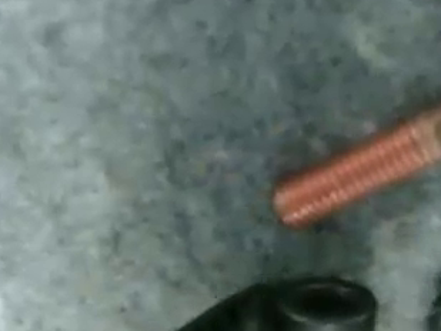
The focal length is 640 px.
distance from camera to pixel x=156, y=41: 106mm.
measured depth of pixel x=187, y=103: 108mm.
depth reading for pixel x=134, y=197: 115mm.
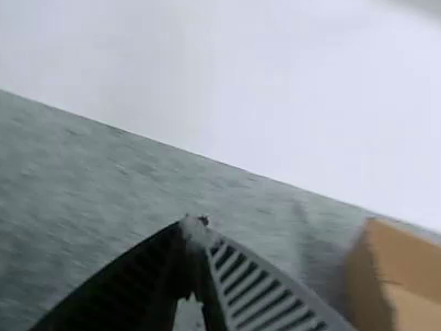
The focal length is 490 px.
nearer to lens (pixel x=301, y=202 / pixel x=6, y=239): Pixel x=6, y=239.
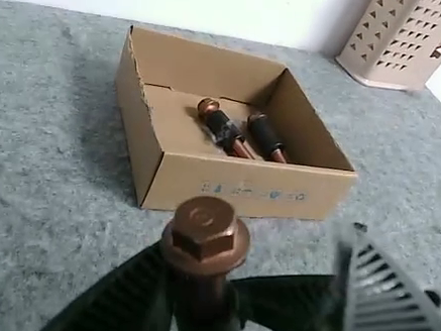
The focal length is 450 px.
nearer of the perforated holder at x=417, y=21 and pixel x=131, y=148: Pixel x=131, y=148.
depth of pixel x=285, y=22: 604mm.
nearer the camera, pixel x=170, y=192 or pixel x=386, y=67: Pixel x=170, y=192.
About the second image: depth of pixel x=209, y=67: 467mm.
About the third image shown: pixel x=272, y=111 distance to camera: 446mm.
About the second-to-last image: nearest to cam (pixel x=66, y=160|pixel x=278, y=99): Pixel x=66, y=160.
